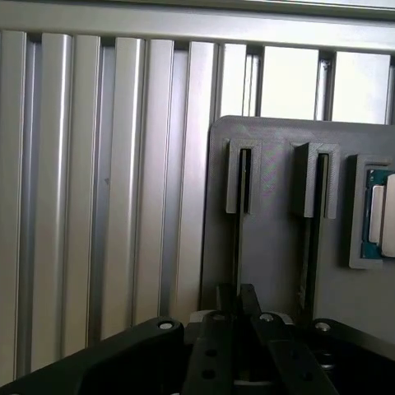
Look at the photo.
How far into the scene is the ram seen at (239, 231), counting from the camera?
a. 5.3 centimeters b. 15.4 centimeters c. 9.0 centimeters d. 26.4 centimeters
b.
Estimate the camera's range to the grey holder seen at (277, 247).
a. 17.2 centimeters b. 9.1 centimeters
a.
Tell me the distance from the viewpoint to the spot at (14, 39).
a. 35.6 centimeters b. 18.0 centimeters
b.
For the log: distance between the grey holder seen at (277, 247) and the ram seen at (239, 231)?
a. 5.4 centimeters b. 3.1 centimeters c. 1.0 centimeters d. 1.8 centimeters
b.
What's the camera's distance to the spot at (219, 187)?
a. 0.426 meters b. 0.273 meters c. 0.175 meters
c.
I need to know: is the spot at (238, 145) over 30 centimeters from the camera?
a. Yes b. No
b.
